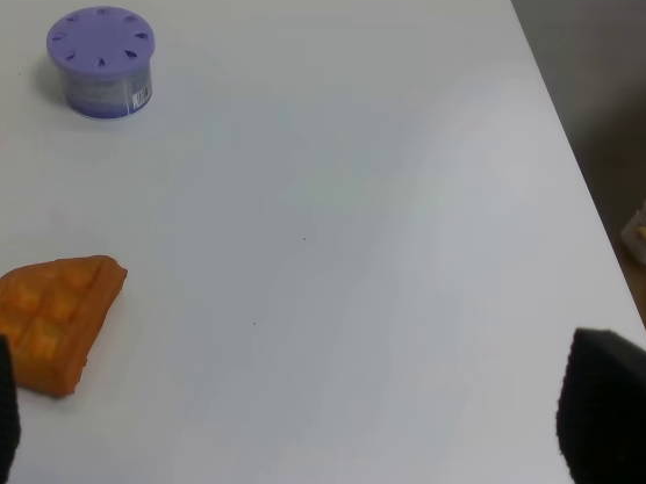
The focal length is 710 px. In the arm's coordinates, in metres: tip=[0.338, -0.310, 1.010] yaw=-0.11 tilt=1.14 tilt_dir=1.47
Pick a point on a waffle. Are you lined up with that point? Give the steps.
Waffle: at (49, 306)
Where the gripper would land if lowered straight down: below the image
Offset right in the image ≈ -0.127 m
Offset up in the image ≈ 0.173 m
Image right, in the arm's axes = (cos(yaw), sin(yaw)) = (cos(-0.11), sin(-0.11)) = (0.994, -0.110)
Image up, in the arm's axes = (-sin(yaw), cos(yaw)) = (0.110, 0.994)
Move = offset right · image right + offset up · image up = -0.127 · (0.994, -0.110) + 0.173 · (0.110, 0.994) = (-0.107, 0.186) m
Target = tip + move = (0.338, -0.310) + (-0.107, 0.186) = (0.231, -0.124) m
Length of the move = √((-0.107)² + 0.186²) = 0.215 m
Lined up (within 0.02 m)? 0.215 ≥ 0.02, so no
